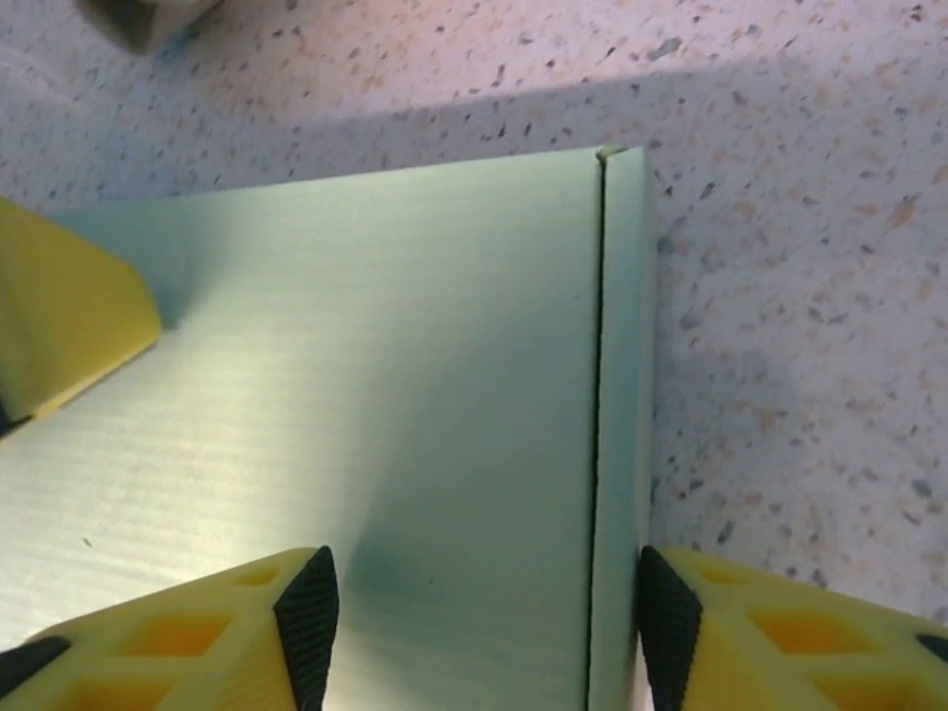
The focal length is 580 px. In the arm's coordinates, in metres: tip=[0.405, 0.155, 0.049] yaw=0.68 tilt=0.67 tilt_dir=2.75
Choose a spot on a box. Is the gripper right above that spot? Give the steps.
Box: pixel (396, 376)
Where the gripper would land: (484, 576)
Error right in the picture ≈ -0.016 m
Error up in the picture ≈ 0.032 m
Picture right, in the arm's axes = (cos(yaw), sin(yaw)) = (cos(0.68), sin(0.68)) = (0.778, 0.629)
Picture up, in the arm's axes = (-sin(yaw), cos(yaw)) = (-0.629, 0.778)
Move = error right × picture right + error up × picture up = -0.016 × (0.778, 0.629) + 0.032 × (-0.629, 0.778) = (-0.033, 0.015) m
New position = tip + move = (0.405, 0.155) + (-0.033, 0.015) = (0.372, 0.170) m
Length of the move = √((-0.033)² + 0.015²) = 0.036 m
Lined up (within 0.02 m)? 0.036 ≥ 0.02, so no
